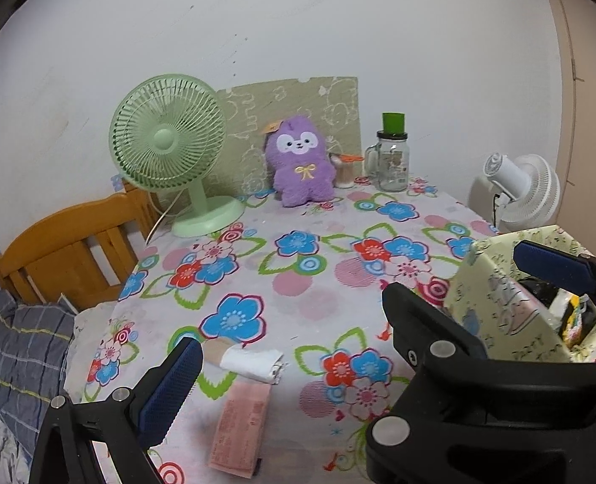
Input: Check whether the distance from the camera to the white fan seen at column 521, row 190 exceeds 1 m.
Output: nope
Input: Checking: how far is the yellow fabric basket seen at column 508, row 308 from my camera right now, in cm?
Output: Approximately 15.4 cm.
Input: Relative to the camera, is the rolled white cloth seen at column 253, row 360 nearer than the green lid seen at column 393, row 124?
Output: yep
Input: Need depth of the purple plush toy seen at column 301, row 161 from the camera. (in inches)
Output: 21.2 in from the camera.
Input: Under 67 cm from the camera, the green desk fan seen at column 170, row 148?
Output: yep
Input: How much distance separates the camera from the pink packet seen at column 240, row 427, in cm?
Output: Its depth is about 17.6 cm.
